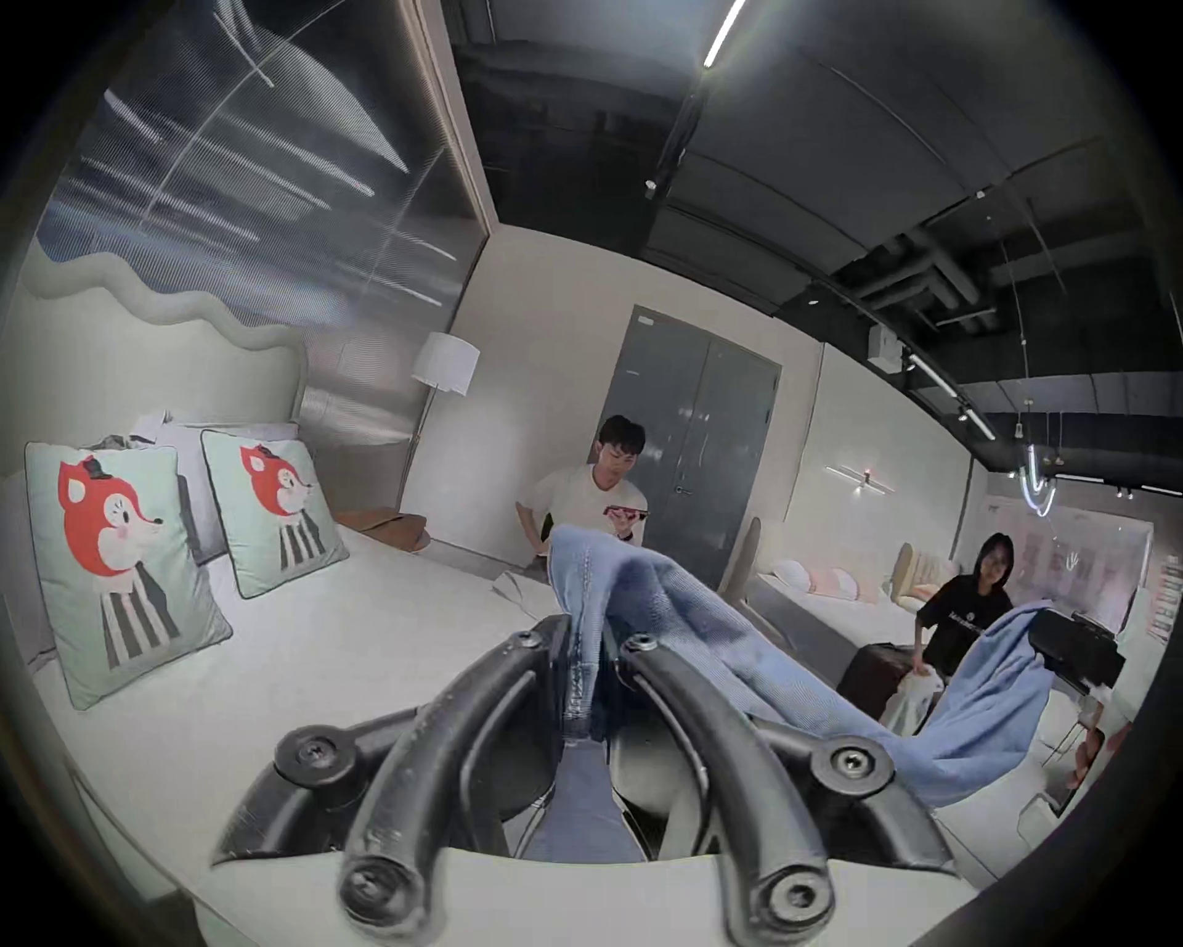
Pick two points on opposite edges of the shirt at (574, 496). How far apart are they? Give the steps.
True size ≈ 57.4 cm
Edge pixels: (524, 492), (646, 503)
Apparent size = √((646 − 524)² + (503 − 492)²) = 122 px
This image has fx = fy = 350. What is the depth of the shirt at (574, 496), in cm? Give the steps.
Depth = focal length × true size ÷ apparent size = 350 × 57.4 ÷ 122 = 164.7 cm
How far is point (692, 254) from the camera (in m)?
2.37
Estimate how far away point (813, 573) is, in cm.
239.8
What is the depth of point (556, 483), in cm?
158.9
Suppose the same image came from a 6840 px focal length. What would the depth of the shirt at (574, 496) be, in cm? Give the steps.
Depth = focal length × true size ÷ apparent size = 6840 × 57.4 ÷ 122 = 3218.2 cm
